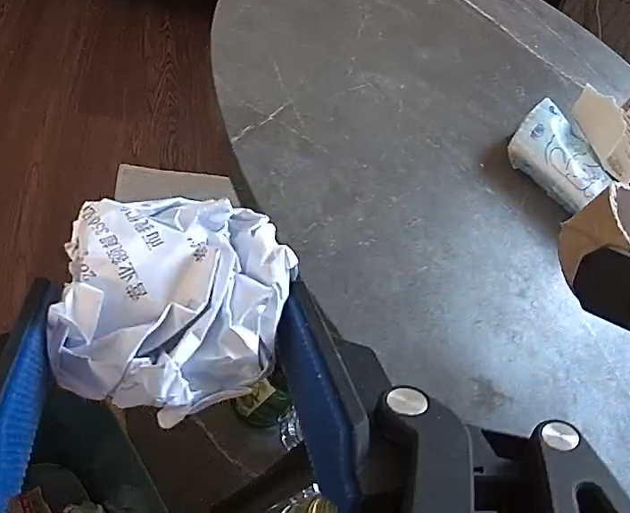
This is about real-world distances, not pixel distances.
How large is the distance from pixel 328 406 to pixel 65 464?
0.573 m

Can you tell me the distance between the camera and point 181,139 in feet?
2.998

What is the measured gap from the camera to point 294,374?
11.0 centimetres

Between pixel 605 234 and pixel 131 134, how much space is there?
33.97 inches

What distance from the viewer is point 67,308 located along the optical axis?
0.323ft

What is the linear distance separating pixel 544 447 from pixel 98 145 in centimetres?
88.1

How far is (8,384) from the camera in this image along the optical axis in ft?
0.257

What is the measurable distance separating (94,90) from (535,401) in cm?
92.9

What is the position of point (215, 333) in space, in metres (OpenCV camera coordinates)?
(-0.019, 0.015, 0.107)

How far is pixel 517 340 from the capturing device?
20.3cm

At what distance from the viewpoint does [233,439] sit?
0.534 meters

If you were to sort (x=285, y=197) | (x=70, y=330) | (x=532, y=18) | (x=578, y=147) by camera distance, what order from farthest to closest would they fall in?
(x=532, y=18) > (x=578, y=147) > (x=285, y=197) > (x=70, y=330)

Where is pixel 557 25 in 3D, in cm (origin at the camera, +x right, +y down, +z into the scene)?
(24.3, -19.8, 45.4)

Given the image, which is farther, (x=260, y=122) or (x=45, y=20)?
(x=45, y=20)

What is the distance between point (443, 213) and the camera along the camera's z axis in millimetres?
228

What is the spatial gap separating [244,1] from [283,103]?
0.274ft

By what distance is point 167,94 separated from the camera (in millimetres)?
964

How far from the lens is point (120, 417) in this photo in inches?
20.30

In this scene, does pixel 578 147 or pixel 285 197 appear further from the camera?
pixel 578 147

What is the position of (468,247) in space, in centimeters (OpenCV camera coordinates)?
(6.4, -0.2, 22.3)

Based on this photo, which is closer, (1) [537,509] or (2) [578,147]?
(1) [537,509]

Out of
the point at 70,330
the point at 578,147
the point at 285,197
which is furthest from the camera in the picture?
the point at 578,147

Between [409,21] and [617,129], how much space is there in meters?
0.150
